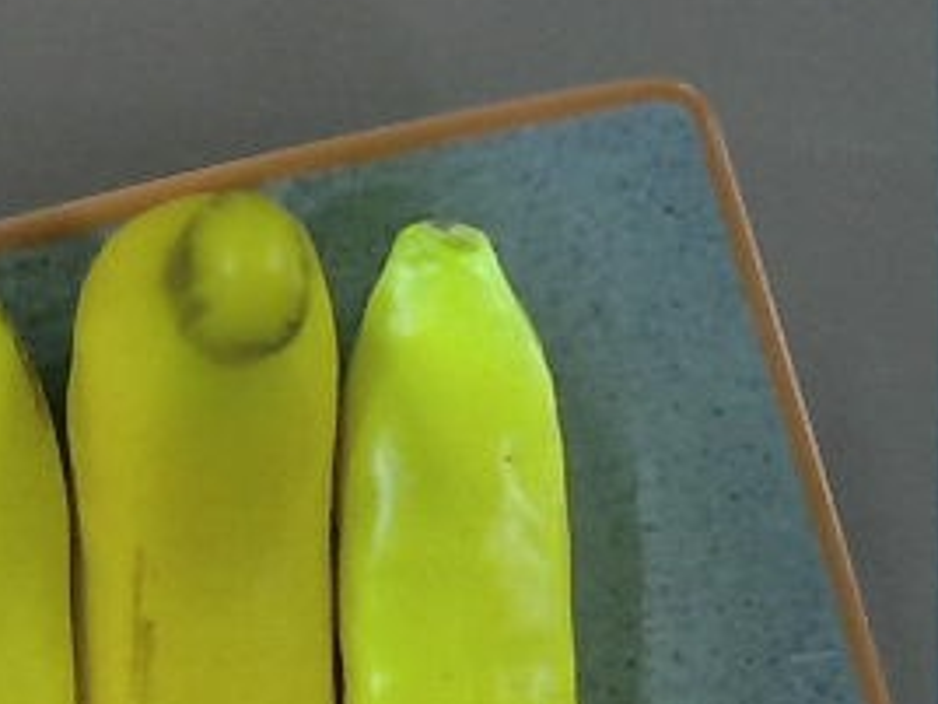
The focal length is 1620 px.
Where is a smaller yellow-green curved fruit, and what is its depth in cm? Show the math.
Location: (449, 471)
Opposite edges: (344, 653), (571, 640)
Size in pixels = √((571 - 344)² + (653 - 640)²) = 227 px
True size ≈ 3.3 cm
Depth = focal length · true size / size in pixels = 1620 · 3.3 / 227 = 23.6 cm
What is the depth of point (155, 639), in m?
0.219
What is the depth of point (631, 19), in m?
0.325
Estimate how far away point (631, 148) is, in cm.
25.7
